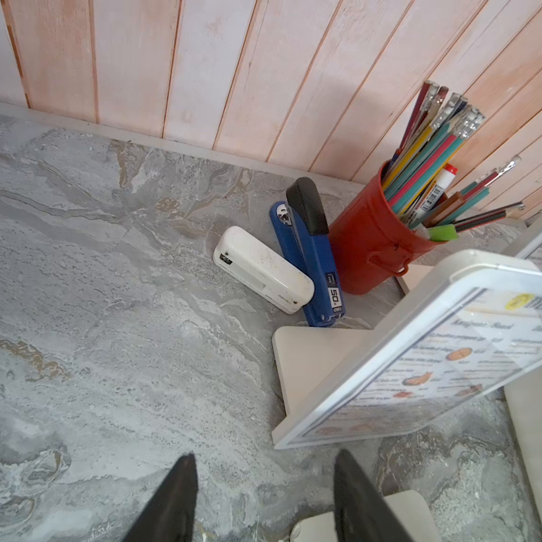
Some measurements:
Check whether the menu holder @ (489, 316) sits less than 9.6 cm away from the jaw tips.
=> no
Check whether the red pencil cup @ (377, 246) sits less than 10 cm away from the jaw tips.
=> no
